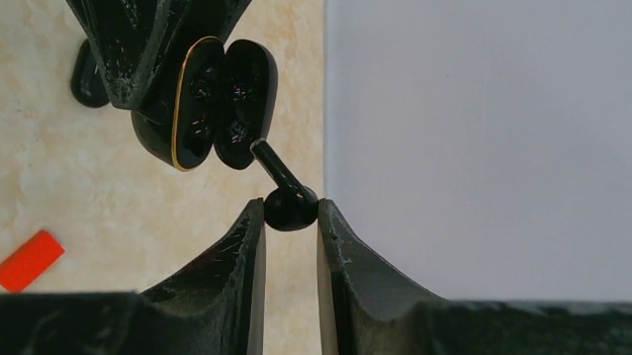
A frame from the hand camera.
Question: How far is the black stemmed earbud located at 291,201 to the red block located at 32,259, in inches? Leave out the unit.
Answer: 13.0

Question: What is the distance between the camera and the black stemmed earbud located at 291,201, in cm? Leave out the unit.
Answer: 13.7

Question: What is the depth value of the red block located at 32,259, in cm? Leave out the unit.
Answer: 36.4

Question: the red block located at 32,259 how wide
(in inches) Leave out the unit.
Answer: 1.1

